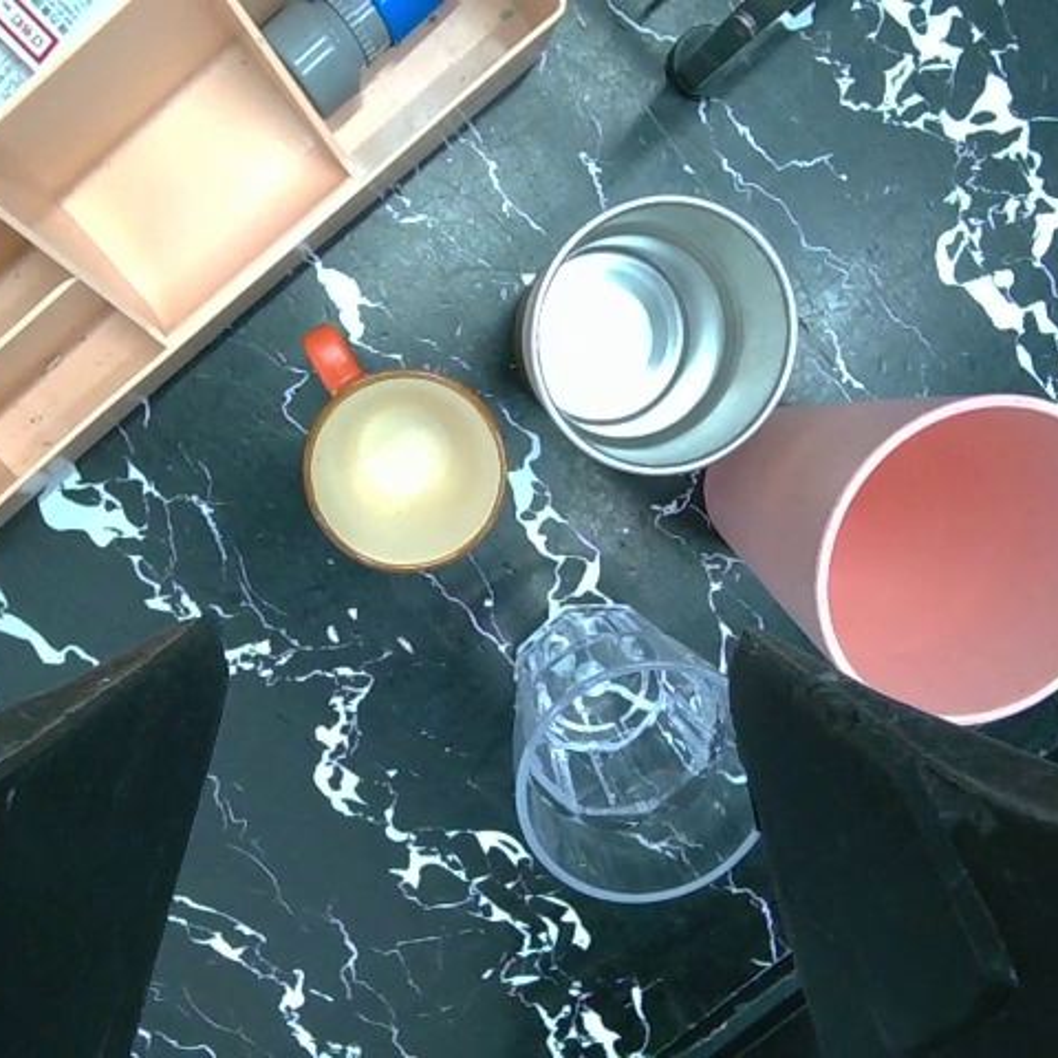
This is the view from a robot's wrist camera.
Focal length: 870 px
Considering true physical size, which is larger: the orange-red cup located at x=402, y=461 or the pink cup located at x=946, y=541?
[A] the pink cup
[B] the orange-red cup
A
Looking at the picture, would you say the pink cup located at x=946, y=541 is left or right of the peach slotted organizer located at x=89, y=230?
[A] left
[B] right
B
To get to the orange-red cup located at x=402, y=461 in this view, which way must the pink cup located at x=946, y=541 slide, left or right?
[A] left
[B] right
A
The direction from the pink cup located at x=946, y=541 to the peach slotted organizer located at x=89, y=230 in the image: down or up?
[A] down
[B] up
B
